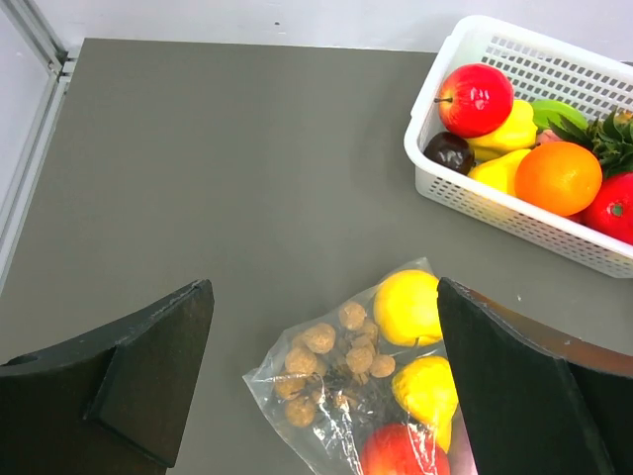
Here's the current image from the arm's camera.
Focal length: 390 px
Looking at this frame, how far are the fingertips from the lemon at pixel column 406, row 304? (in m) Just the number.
0.235
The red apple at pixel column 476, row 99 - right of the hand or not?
yes
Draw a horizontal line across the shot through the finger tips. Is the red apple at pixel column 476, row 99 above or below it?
above
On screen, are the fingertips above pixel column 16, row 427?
yes
